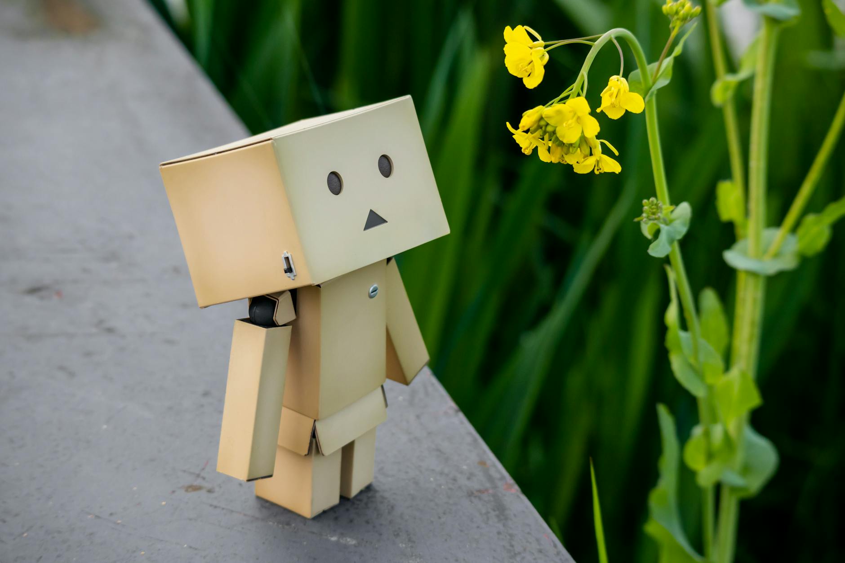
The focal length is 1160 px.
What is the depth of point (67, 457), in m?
0.466
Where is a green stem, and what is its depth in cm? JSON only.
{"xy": [663, 197], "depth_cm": 33.1}
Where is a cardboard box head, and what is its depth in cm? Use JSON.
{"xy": [305, 203], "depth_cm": 38.3}
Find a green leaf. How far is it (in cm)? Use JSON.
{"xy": [669, 498], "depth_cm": 32.8}
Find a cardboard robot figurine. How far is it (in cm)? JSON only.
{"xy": [309, 289], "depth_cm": 40.5}
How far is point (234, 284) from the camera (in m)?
0.398
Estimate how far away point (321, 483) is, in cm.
43.5
